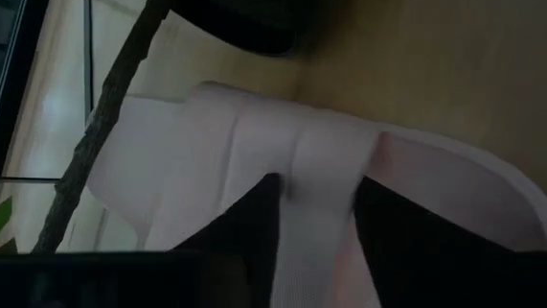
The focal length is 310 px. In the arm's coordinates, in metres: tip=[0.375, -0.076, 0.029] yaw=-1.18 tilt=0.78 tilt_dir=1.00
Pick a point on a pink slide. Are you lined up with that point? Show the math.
Pink slide: at (306, 170)
Going straight down, the gripper lands at: (320, 192)
Offset right in the image: about -0.005 m
Offset up in the image: about 0.009 m
Image right, in the arm's axes = (cos(yaw), sin(yaw)) = (cos(-1.18), sin(-1.18)) = (0.381, -0.925)
Image up, in the arm's axes = (-sin(yaw), cos(yaw)) = (0.925, 0.381)
Move = offset right * image right + offset up * image up = -0.005 * (0.381, -0.925) + 0.009 * (0.925, 0.381) = (0.006, 0.008) m
Goal = tip + move = (0.375, -0.076) + (0.006, 0.008) = (0.381, -0.068) m
Length of the move = sqrt(0.006^2 + 0.008^2) = 0.010 m
Lined up (within 0.02 m)? 0.010 < 0.02, so yes
